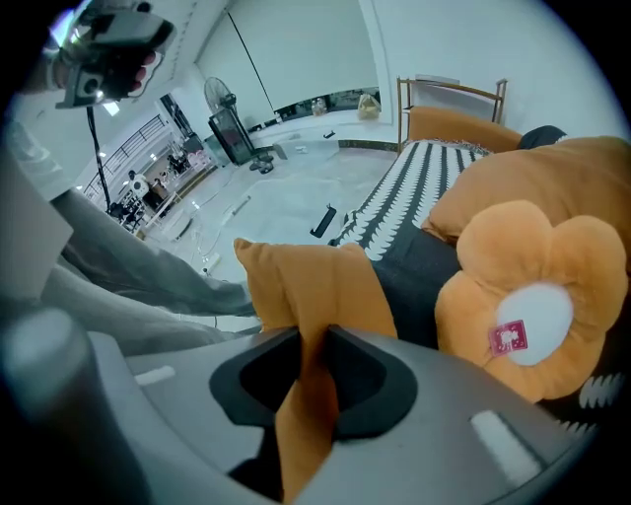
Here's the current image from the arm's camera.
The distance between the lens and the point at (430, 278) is 21.7 cm.
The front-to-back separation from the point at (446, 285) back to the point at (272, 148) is 213.3 cm.
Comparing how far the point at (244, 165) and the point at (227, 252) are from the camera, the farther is the point at (244, 165).
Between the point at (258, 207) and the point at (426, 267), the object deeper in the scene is the point at (258, 207).
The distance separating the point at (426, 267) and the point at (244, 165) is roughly 318.3 cm.
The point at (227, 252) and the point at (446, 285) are 126.8 cm apart.
